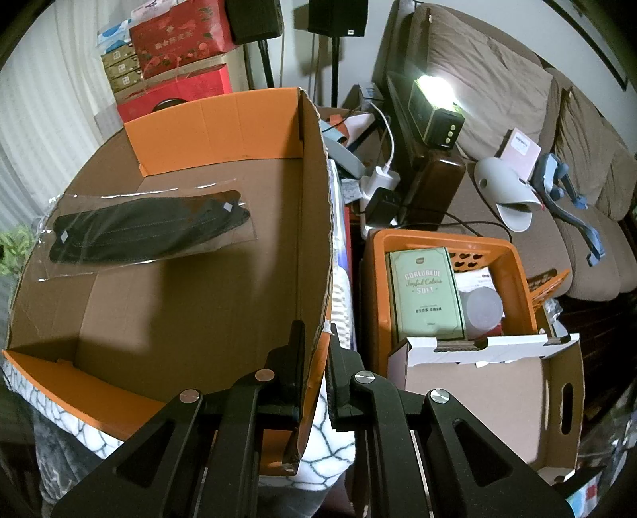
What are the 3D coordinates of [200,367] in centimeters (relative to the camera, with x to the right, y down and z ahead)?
(-8.3, 7.6, 15.8)

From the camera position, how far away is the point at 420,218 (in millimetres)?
420

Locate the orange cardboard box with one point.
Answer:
(311, 223)

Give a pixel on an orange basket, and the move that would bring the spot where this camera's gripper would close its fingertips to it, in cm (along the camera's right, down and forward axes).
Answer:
(374, 287), offset (7.0, -1.1, 14.4)

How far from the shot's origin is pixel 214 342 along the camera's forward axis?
16.9 centimetres

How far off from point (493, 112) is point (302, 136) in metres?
0.690

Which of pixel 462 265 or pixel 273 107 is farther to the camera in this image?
pixel 462 265

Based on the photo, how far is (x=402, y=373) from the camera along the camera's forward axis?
168 millimetres

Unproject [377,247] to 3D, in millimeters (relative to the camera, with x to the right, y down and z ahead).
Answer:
(80, -22, 294)

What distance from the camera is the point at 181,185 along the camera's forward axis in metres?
0.264

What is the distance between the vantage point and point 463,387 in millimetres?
197

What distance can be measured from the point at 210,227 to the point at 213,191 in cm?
6.7

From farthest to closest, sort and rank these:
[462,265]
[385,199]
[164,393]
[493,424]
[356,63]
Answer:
[356,63] > [385,199] > [462,265] > [493,424] > [164,393]

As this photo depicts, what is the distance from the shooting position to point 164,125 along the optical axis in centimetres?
22.2

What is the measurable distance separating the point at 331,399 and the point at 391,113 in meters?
0.697

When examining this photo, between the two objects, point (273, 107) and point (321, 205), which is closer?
point (321, 205)

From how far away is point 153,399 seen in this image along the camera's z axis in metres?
0.140

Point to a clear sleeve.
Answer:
[147,231]

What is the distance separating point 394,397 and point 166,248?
216 mm

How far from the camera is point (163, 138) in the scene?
0.237 metres
